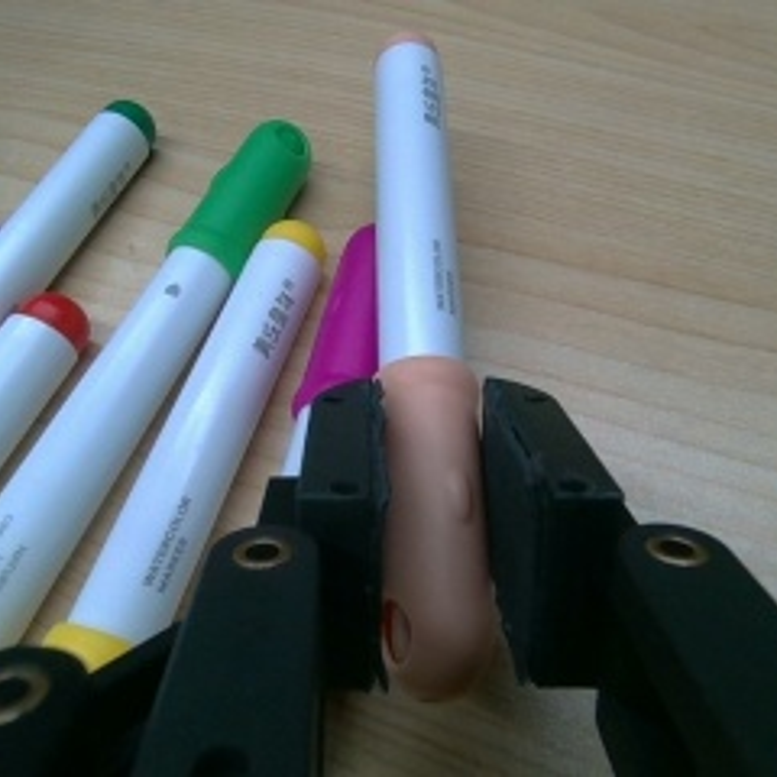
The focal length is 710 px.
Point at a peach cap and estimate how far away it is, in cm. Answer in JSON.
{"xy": [432, 474], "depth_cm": 8.7}
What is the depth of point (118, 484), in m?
0.133
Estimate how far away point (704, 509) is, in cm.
12.2
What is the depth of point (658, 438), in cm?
13.1
